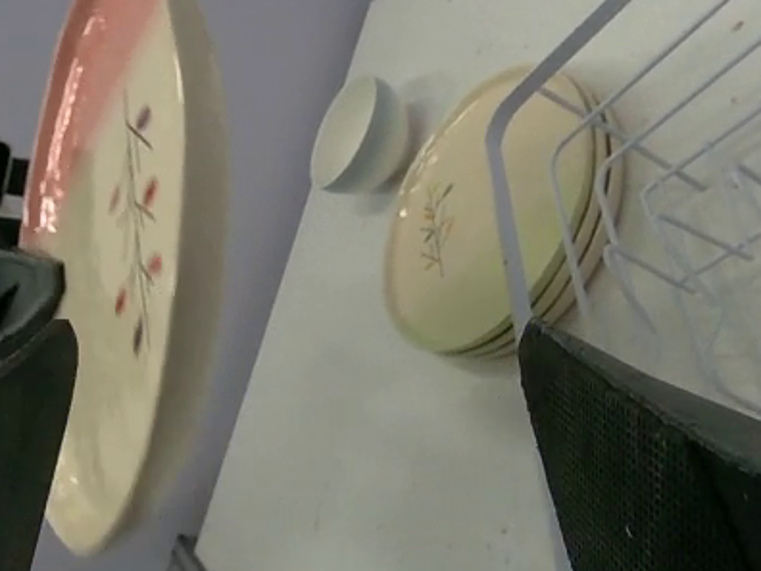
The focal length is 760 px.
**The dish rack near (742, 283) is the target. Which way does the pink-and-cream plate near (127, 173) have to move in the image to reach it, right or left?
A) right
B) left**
A) right

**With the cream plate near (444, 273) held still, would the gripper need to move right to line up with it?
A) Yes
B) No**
A) Yes

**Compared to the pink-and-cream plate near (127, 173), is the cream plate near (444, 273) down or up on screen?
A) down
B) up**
A) down

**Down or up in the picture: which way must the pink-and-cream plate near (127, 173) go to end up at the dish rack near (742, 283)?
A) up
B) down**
B) down

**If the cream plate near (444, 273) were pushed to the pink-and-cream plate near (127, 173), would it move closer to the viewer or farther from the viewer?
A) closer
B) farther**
A) closer

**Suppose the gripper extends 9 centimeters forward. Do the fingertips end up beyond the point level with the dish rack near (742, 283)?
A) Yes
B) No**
B) No

